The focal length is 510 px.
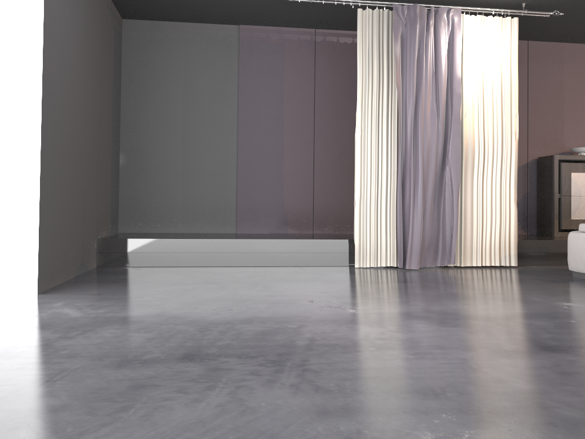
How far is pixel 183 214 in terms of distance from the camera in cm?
645

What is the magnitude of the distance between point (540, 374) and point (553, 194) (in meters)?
5.23

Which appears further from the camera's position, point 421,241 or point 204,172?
point 204,172

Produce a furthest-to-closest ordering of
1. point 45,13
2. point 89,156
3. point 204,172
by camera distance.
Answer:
point 204,172 > point 89,156 > point 45,13

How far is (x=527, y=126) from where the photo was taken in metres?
7.02

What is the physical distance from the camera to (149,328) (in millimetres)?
2741

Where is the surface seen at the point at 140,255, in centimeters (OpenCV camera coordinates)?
(-161, 64, 537)

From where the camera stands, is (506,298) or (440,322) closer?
(440,322)

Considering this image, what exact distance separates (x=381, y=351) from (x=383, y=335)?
29 cm

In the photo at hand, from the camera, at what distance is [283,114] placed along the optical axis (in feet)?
21.7

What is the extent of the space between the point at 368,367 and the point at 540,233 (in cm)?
568

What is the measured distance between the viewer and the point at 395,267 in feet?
18.3

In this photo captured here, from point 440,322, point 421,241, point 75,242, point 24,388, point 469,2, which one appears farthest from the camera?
point 469,2

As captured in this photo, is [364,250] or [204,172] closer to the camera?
[364,250]

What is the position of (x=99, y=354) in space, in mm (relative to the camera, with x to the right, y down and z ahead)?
(-862, 714, 2256)

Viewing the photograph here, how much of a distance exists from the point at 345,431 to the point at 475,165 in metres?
4.71

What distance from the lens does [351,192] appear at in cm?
669

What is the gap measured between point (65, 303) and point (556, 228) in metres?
5.93

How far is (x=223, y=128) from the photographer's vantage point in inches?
257

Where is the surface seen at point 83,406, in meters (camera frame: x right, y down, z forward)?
(-0.69, 0.70, 1.68)

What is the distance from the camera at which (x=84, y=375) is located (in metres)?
1.98

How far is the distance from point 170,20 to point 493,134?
419 centimetres

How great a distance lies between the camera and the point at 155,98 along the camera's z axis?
6.43 m
